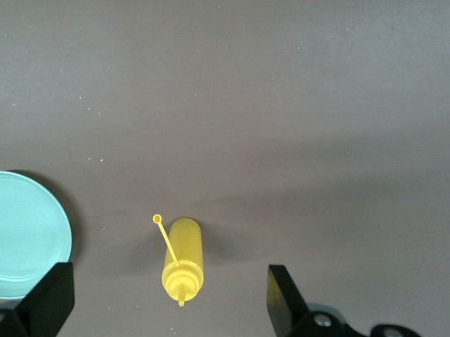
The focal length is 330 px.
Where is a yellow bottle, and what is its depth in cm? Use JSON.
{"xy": [183, 265], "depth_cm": 36.7}
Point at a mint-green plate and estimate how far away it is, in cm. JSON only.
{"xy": [2, 229], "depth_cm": 49.9}
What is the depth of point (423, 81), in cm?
47.4
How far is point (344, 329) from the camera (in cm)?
10.0
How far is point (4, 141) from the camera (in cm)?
48.4
